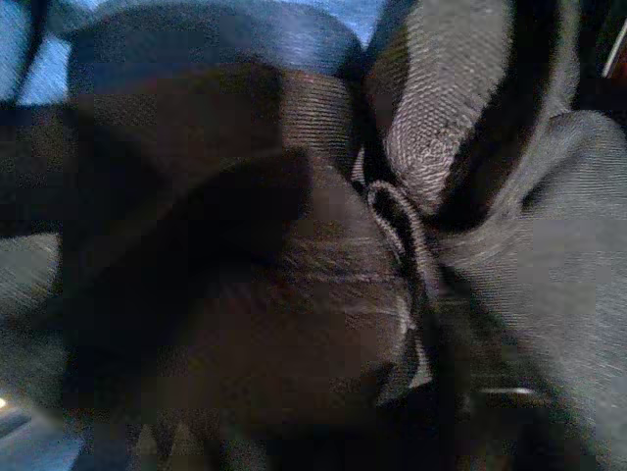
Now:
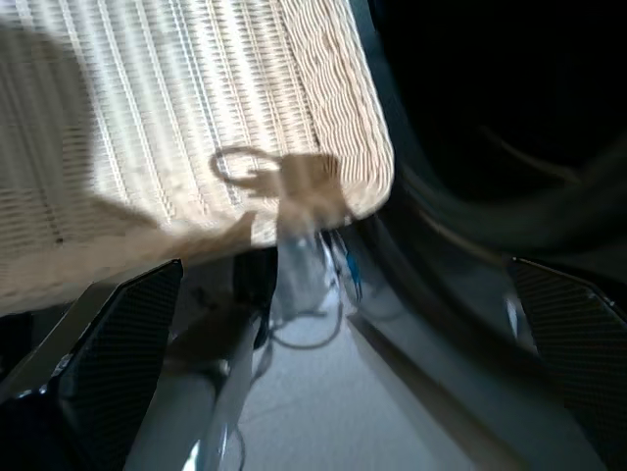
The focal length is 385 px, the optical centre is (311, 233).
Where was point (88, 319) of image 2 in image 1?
on the gripper
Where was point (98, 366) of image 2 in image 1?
on the gripper
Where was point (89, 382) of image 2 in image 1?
on the gripper
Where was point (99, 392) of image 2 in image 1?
on the gripper
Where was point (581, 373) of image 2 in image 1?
on the gripper
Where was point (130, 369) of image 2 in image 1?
on the gripper
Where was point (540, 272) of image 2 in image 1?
on the gripper
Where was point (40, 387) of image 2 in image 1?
on the gripper
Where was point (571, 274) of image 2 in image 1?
on the gripper
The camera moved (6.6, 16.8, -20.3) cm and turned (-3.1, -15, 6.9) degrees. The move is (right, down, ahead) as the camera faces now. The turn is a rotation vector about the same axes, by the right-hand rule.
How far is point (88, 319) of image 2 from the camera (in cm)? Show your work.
In image 1: it moves with the camera, so can't triangulate
Depth by eye ≈ 7.4 cm
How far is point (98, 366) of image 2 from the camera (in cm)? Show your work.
In image 1: it moves with the camera, so can't triangulate
Depth by eye ≈ 7.2 cm
